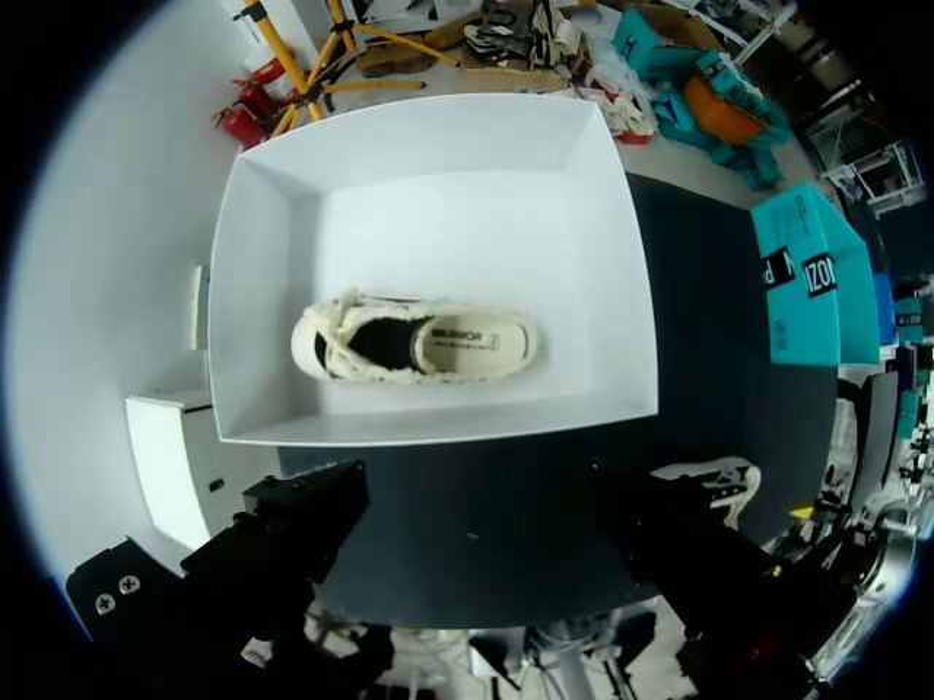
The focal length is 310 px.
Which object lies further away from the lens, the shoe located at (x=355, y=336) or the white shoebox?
The white shoebox.
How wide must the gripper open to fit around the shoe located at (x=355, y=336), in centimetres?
7.0 cm.
